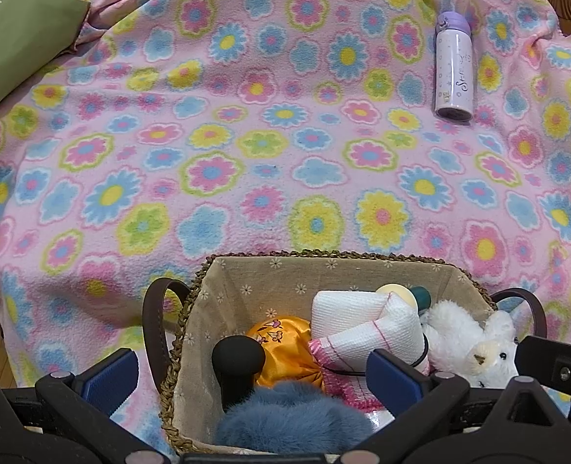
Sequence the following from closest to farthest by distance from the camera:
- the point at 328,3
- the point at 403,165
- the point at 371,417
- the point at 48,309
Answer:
the point at 371,417 → the point at 48,309 → the point at 403,165 → the point at 328,3

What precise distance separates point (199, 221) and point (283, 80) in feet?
1.063

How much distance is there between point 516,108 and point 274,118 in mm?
380

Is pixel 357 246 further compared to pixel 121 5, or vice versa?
pixel 121 5

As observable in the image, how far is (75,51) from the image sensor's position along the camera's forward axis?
0.523 metres

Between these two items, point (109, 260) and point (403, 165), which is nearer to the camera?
point (109, 260)

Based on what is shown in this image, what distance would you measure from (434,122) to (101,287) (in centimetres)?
50.5

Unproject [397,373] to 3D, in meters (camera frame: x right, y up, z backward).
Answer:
(0.040, -0.048, -0.116)

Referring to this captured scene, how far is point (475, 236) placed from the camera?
13.08 inches

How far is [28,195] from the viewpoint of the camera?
34.6 cm

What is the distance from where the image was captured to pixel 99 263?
29.6 centimetres

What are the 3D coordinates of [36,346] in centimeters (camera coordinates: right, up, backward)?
(-25.1, -11.1, -29.3)

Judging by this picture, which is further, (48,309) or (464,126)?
(464,126)

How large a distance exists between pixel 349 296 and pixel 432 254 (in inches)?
5.33

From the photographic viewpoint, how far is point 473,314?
10.67 inches

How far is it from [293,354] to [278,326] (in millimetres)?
26

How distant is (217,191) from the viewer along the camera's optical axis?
35.9 centimetres

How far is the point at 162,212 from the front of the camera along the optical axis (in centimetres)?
33.1

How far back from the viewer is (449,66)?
0.501 m

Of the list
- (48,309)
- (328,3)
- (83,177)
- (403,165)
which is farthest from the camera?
(328,3)

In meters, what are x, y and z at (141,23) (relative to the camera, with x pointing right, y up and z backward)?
(-0.229, 0.356, -0.505)

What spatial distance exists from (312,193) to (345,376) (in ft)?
0.583

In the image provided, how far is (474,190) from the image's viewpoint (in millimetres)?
384
